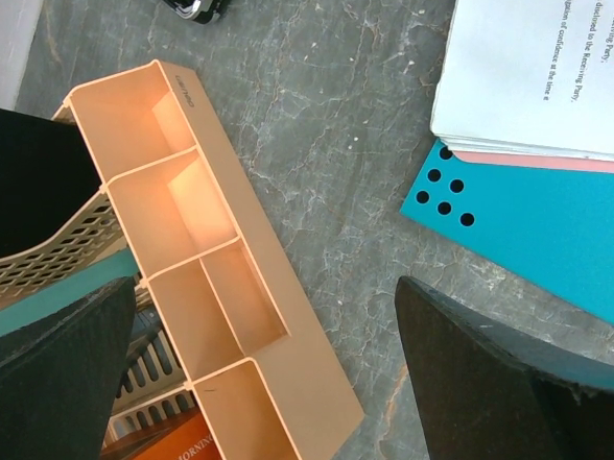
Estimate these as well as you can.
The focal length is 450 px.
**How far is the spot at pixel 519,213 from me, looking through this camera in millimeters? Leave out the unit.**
265

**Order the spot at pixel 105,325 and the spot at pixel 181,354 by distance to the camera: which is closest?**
spot at pixel 105,325

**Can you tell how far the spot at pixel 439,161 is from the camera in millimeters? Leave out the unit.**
283

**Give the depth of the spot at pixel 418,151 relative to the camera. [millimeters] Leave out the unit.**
306

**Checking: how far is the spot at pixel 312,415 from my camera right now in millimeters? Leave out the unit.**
298

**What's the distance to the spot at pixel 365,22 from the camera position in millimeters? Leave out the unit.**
313

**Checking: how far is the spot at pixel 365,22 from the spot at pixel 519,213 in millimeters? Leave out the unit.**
162

